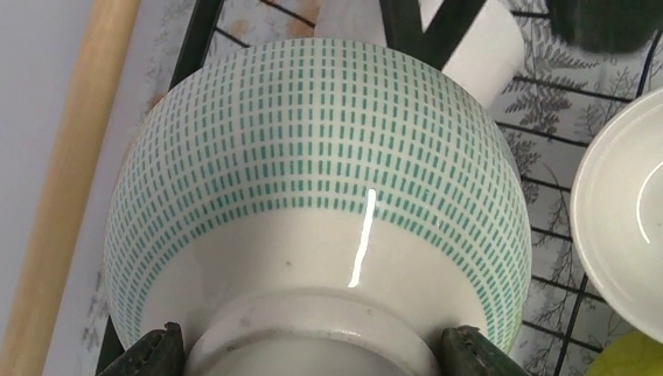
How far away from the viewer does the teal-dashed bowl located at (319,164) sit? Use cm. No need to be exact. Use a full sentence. The camera is separated from the teal-dashed bowl located at (319,164) by 9 cm.
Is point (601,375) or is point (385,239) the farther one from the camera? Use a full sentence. Checking point (601,375) against point (385,239), the farther from the camera turns out to be point (601,375).
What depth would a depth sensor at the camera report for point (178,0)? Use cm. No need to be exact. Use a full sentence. The image puts point (178,0) at a depth of 45 cm.
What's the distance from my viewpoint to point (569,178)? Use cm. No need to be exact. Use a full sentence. Point (569,178) lies at roughly 31 cm from the camera.
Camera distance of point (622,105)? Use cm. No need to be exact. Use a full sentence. Point (622,105) has a depth from the camera of 30 cm.
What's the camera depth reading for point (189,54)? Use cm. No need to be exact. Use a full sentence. From where the picture was taken, point (189,54) is about 24 cm away.
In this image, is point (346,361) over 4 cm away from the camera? Yes.
